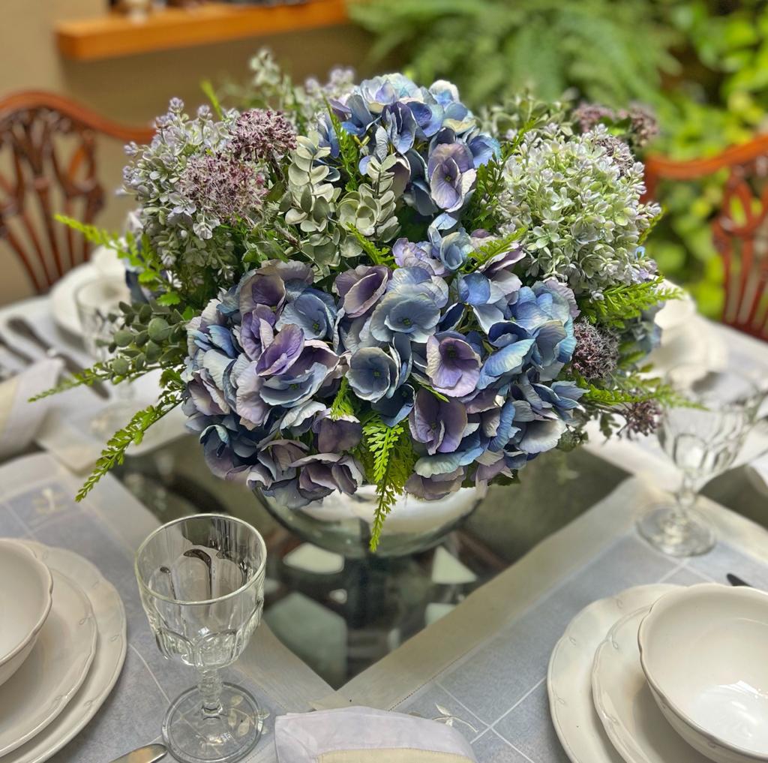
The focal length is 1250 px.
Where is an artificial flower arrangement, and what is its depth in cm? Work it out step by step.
Location: (385, 285)
Edge pixels: (67, 220), (670, 289)
Size in pixels = √((670 − 67)² + (289 − 220)²) = 607 px
Real size ≈ 44.7 cm
Distance from the camera = focal length × real size / size in pixels = 1250 × 44.7 / 607 = 92.1 cm
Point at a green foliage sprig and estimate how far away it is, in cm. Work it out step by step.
Location: (385, 466)
Edge pixels: (375, 550), (379, 416)
Size in pixels = √((379 − 375)² + (550 − 416)²) = 134 px
Real size ≈ 9.6 cm
Distance from the camera = focal length × real size / size in pixels = 1250 × 9.6 / 134 = 89.6 cm
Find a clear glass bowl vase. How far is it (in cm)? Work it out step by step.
Location: (359, 515)
Edge pixels: (277, 519), (477, 506)
Size in pixels = √((477 − 277)² + (519 − 506)²) = 200 px
Real size ≈ 16.8 cm
Distance from the camera = focal length × real size / size in pixels = 1250 × 16.8 / 200 = 105.0 cm
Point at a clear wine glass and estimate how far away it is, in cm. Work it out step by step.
Location: (699, 452)
Edge pixels: (670, 554), (724, 371)
Size in pixels = √((724 − 670)² + (554 − 371)²) = 191 px
Real size ≈ 17.2 cm
Distance from the camera = focal length × real size / size in pixels = 1250 × 17.2 / 191 = 112.6 cm
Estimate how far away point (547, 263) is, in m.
0.939
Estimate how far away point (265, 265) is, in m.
0.914
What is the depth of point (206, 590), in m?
0.933
